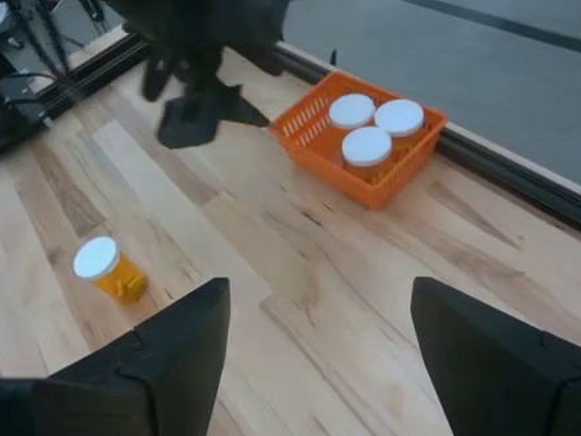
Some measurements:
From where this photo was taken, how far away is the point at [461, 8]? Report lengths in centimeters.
202.0 centimeters
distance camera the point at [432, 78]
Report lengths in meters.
1.781 meters
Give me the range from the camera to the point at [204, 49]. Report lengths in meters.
0.317 meters
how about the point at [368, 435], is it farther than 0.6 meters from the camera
No
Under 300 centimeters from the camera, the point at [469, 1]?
Yes
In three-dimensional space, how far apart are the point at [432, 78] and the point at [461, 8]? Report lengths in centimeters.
51.8 centimeters
